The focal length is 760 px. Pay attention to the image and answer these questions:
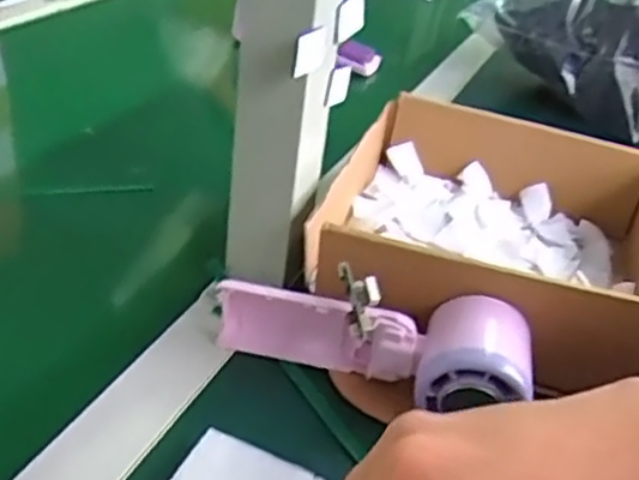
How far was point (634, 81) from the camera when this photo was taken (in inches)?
28.01

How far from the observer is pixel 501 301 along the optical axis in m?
0.391

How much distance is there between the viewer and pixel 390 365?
0.393 meters

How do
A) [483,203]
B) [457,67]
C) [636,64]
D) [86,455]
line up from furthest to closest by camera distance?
1. [457,67]
2. [636,64]
3. [483,203]
4. [86,455]

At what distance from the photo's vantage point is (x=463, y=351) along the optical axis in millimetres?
361

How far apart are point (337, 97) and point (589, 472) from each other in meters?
0.278

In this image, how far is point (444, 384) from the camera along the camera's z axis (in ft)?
1.203

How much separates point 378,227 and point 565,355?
146 millimetres

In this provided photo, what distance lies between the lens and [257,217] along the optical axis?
0.445 m

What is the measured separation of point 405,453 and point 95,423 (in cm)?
20.0

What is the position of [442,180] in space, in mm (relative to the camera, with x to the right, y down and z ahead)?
(91, -44, 562)

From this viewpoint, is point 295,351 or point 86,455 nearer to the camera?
point 86,455

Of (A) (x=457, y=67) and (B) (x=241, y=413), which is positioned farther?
(A) (x=457, y=67)

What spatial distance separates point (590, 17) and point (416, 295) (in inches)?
17.27

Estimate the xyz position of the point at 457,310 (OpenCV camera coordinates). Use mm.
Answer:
(71, 36, 391)

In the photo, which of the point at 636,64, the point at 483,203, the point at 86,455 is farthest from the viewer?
the point at 636,64

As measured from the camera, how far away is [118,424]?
0.375 m

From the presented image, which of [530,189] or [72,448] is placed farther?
[530,189]

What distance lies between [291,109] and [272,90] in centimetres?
1.4

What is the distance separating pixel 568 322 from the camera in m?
0.392

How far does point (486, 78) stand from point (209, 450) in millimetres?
594

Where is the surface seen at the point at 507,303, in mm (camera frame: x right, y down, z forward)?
(97, 33, 392)

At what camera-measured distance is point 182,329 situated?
1.426ft
